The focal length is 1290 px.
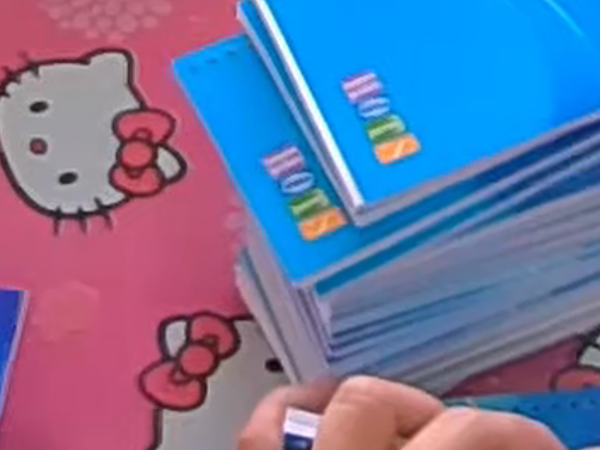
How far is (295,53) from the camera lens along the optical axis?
0.380 meters

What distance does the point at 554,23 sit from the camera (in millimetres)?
388

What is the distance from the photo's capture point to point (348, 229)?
1.215 ft

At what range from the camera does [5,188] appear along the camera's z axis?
0.556 m

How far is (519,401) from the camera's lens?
16.84 inches

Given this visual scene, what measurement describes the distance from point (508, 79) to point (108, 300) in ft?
0.727

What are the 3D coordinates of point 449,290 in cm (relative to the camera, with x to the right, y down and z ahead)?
(4.8, 2.1, 41.1)

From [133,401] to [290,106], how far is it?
0.182 m

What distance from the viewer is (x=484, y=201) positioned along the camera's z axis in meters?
0.382

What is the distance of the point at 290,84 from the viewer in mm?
383

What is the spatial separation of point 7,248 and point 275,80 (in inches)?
7.91

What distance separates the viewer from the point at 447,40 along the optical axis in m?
0.387

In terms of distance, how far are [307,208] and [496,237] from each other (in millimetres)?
63

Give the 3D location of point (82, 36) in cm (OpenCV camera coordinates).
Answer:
(-9.8, -8.5, 58.4)

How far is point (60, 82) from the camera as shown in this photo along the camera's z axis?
57.4 cm

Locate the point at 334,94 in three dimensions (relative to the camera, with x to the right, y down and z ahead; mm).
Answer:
(10, -38, 375)
